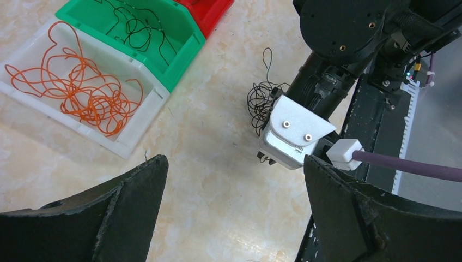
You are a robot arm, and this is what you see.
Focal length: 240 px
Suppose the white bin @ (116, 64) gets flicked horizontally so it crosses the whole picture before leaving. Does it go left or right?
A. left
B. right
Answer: B
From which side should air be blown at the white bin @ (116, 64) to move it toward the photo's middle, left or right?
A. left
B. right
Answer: A
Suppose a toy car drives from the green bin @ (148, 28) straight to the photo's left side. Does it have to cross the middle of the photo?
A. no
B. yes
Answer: A
